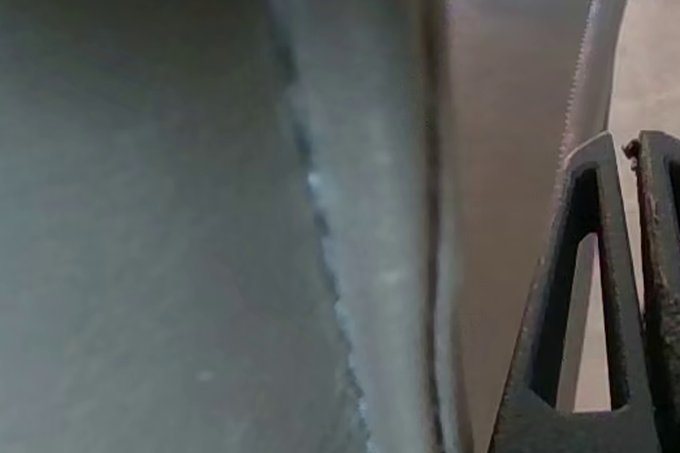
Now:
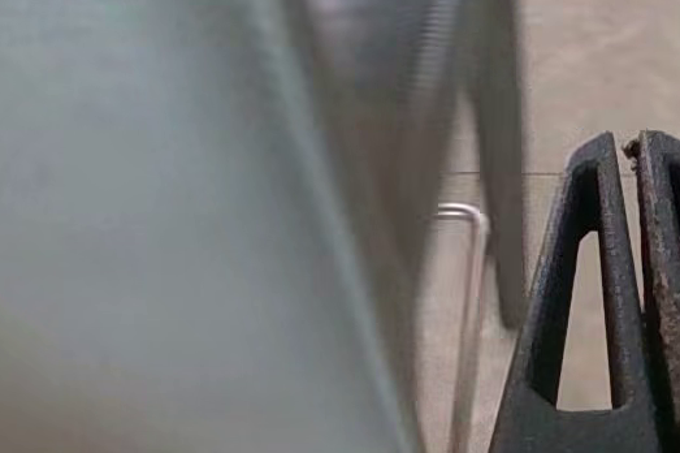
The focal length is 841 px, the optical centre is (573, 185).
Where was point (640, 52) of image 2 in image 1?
out of view
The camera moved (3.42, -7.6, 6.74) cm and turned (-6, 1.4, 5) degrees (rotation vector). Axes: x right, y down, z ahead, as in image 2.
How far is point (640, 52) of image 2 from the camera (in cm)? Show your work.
Same point in image 1: out of view, so can't triangulate
Depth ≈ 128.7 cm
